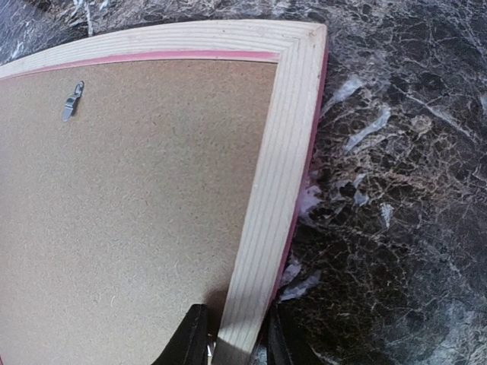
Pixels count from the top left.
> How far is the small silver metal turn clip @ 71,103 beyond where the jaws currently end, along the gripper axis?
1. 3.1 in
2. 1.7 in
1
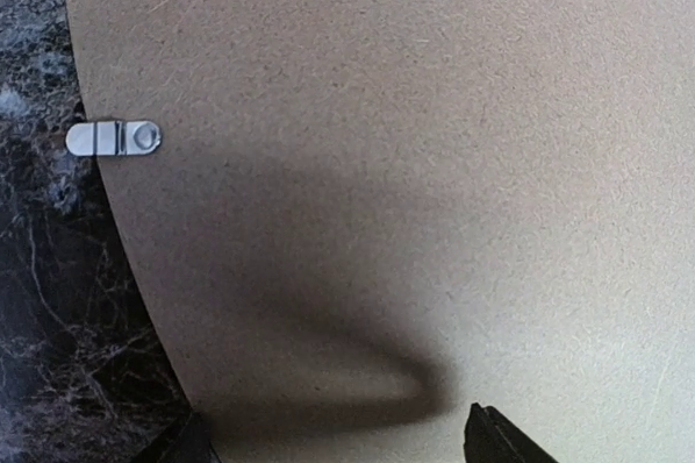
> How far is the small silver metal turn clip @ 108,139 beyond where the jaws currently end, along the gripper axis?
0.8 in
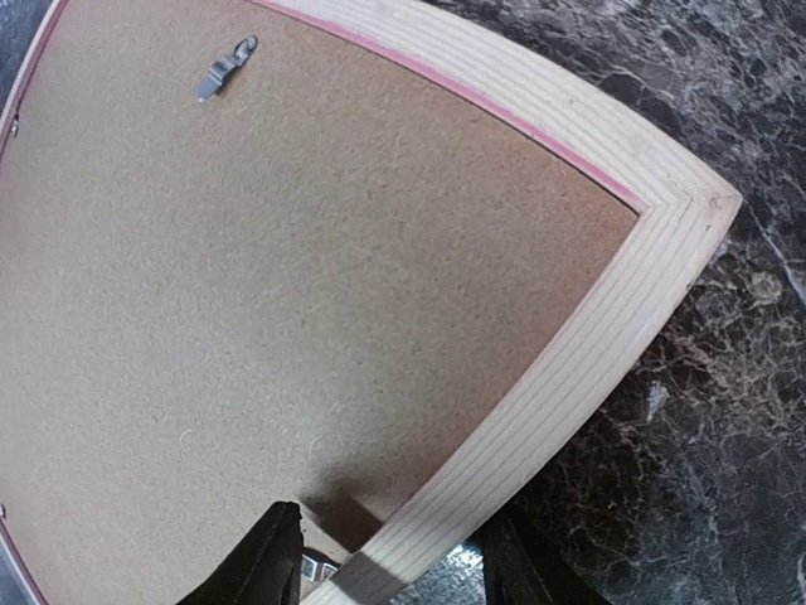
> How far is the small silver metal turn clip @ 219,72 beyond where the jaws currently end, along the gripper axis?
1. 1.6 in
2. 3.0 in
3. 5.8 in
2
